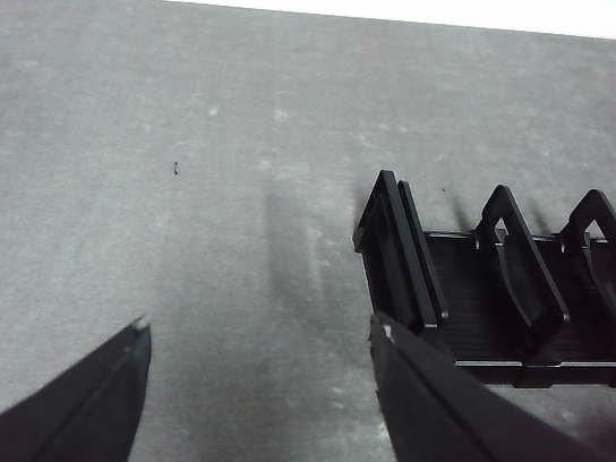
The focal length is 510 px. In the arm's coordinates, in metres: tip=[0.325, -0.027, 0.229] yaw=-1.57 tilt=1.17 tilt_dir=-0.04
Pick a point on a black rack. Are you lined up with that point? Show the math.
Black rack: at (503, 287)
Spot straight below the gripper: below the image
Error right in the image ≈ 0.184 m
Error up in the image ≈ 0.156 m
Image right, in the arm's axes = (cos(yaw), sin(yaw)) = (cos(-1.57), sin(-1.57)) = (0.001, -1.000)
Image up, in the arm's axes = (-sin(yaw), cos(yaw)) = (1.000, 0.001)
Move = error right × image right + error up × image up = 0.184 × (0.001, -1.000) + 0.156 × (1.000, 0.001) = (0.156, -0.184) m
New position = tip + move = (0.325, -0.027) + (0.156, -0.184) = (0.481, -0.211) m
Length of the move = √(0.156² + (-0.184)²) = 0.241 m
Lined up (within 0.02 m)? 0.241 ≥ 0.02, so no
